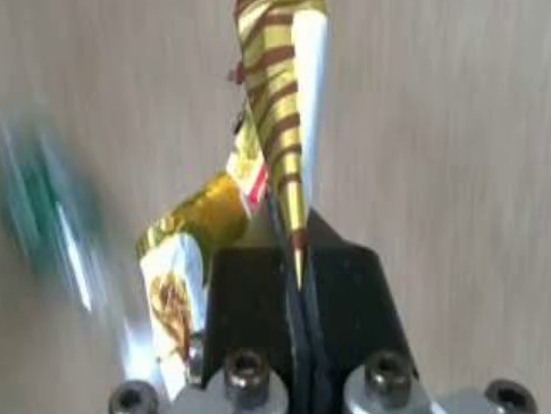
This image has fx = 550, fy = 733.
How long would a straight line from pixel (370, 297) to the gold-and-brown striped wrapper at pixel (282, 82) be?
4.3 cm.
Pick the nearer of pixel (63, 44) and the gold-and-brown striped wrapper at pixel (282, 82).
The gold-and-brown striped wrapper at pixel (282, 82).
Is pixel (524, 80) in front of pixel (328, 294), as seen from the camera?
No.
